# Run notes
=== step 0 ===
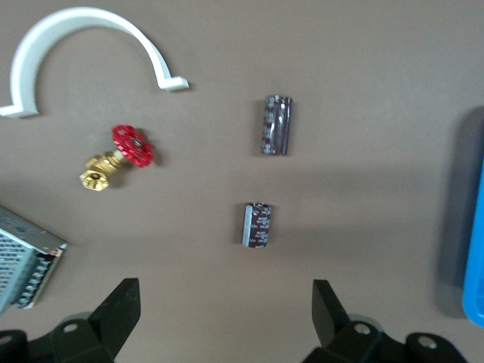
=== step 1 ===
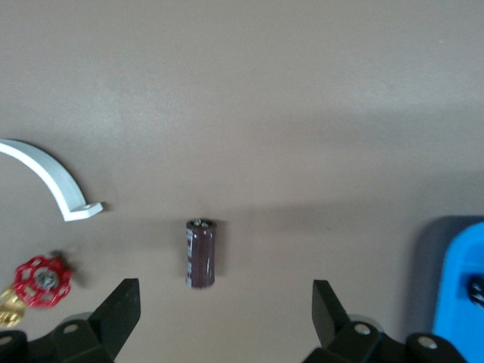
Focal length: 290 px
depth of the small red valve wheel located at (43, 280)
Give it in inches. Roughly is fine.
11 inches

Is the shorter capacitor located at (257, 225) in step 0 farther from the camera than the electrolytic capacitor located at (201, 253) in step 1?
Yes

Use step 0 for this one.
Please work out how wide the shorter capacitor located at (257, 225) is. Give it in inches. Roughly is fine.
1 inch

